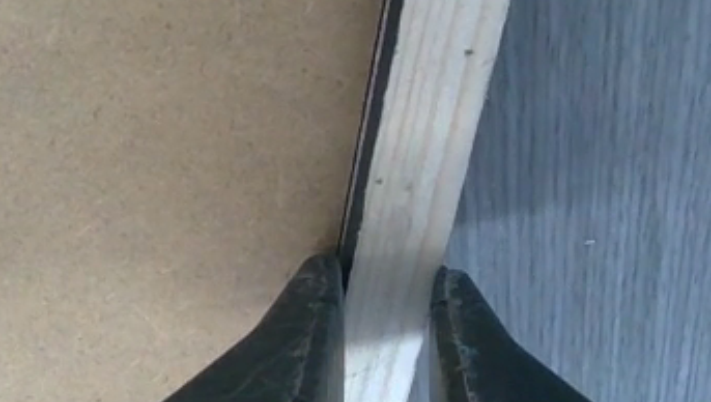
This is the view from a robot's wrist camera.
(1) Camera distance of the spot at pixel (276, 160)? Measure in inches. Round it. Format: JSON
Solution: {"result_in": 6}
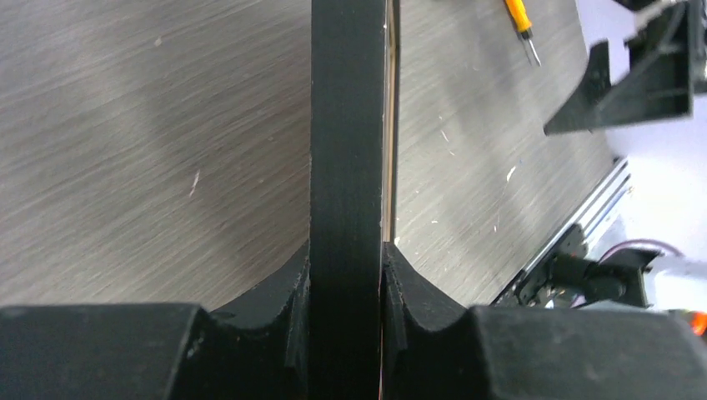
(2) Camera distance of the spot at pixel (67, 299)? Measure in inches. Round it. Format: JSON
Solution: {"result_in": 11}
